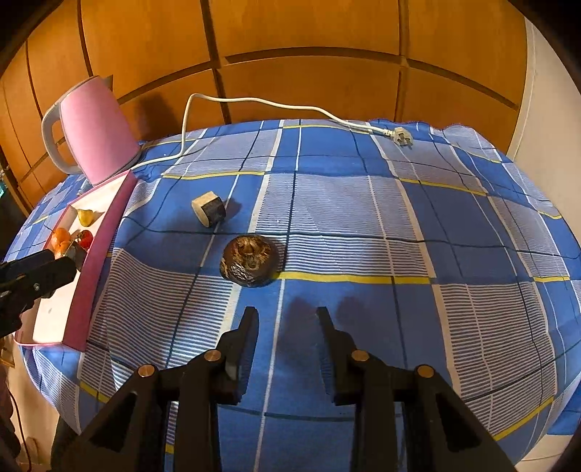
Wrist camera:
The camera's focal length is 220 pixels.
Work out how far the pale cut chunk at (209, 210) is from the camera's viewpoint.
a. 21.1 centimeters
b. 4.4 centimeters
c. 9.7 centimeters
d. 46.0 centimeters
a
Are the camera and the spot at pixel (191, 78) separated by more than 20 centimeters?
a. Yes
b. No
a
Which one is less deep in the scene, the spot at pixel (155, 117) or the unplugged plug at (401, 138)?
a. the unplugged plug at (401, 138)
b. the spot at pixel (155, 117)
a
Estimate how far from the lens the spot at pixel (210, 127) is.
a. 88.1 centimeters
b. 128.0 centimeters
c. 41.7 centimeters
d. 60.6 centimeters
c
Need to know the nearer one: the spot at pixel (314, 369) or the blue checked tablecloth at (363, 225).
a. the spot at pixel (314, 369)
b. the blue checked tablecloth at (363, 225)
a
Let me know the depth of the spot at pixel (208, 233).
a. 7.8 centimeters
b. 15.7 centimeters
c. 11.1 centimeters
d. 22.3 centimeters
d
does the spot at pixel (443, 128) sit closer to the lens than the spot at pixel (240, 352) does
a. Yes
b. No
b
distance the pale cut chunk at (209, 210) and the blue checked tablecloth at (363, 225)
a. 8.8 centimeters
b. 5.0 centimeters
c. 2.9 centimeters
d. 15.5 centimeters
d
